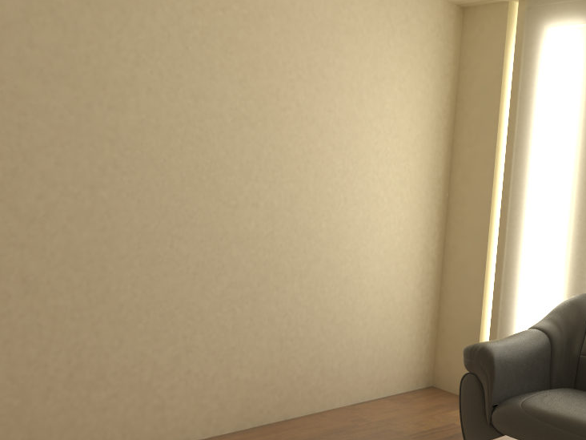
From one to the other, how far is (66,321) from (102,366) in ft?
0.95

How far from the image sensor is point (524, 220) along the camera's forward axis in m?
4.39

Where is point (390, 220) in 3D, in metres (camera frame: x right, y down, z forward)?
(0.62, 0.00, 4.50)

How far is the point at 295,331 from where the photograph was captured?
406 centimetres

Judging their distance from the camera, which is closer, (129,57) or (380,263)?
(129,57)

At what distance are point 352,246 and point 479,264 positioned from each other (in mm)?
944

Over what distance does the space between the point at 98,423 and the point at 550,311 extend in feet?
8.70

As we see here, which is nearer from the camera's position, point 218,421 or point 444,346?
point 218,421

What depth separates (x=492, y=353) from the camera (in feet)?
11.2

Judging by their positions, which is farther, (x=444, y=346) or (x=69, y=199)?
(x=444, y=346)

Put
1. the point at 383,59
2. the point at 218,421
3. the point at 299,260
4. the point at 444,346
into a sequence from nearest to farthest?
1. the point at 218,421
2. the point at 299,260
3. the point at 383,59
4. the point at 444,346

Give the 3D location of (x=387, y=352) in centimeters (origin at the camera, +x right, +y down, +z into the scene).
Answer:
(61, 85, 461)

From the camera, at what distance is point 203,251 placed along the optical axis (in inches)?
142

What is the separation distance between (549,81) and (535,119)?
0.24 m

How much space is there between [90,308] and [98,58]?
3.66 ft

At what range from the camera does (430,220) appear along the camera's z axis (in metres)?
4.76

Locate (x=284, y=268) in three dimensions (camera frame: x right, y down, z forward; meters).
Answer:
(-0.05, 0.27, 3.96)

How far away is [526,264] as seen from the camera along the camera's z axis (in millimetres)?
4382

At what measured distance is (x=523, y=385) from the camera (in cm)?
353

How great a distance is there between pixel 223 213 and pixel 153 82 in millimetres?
756

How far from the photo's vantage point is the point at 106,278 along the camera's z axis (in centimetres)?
326

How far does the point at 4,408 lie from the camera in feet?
9.91

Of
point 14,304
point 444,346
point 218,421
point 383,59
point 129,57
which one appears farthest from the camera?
point 444,346
